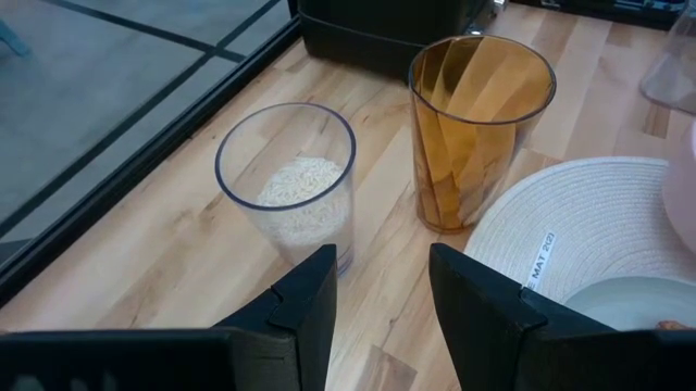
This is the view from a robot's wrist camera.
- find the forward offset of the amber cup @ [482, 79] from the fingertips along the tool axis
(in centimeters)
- 18.4 cm
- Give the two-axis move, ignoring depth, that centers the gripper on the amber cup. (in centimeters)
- Right: 8.8 cm and up: 4.9 cm
